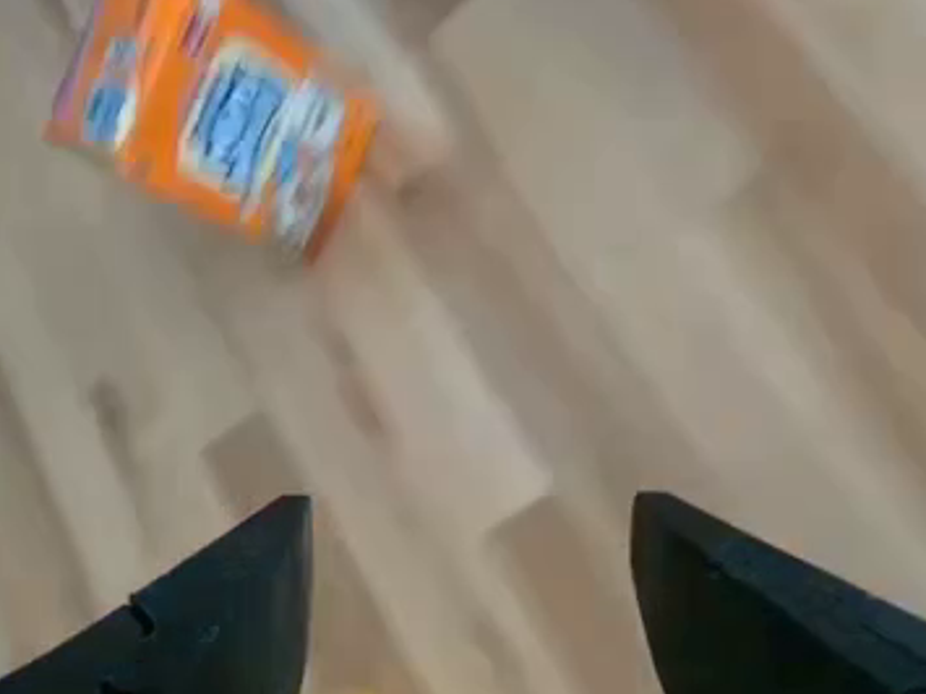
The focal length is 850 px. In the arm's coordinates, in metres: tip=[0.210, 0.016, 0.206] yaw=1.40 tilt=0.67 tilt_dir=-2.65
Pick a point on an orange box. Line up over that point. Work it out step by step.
Orange box: at (204, 97)
Where the gripper would land: (702, 517)
Error right in the image ≈ -0.142 m
Error up in the image ≈ 0.141 m
Image right, in the arm's axes = (cos(yaw), sin(yaw)) = (cos(1.40), sin(1.40)) = (0.170, 0.985)
Image up, in the arm's axes = (-sin(yaw), cos(yaw)) = (-0.985, 0.170)
Move = error right × image right + error up × image up = -0.142 × (0.170, 0.985) + 0.141 × (-0.985, 0.170) = (-0.163, -0.116) m
Goal = tip + move = (0.210, 0.016) + (-0.163, -0.116) = (0.047, -0.100) m
Length of the move = √((-0.163)² + (-0.116)²) = 0.200 m
Lined up already (within 0.02 m)? 0.200 ≥ 0.02, so no
